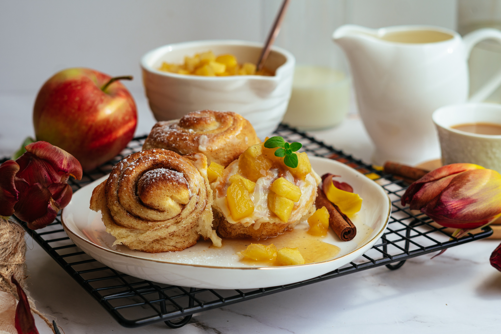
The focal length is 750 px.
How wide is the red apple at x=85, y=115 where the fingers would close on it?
7.5 centimetres.
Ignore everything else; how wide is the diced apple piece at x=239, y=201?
1.6 centimetres.
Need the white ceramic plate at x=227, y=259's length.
19.2 centimetres.
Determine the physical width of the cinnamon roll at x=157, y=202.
7.7 centimetres.
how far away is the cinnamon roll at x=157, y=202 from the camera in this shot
47.1 centimetres.
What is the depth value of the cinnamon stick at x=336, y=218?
52.3 centimetres.
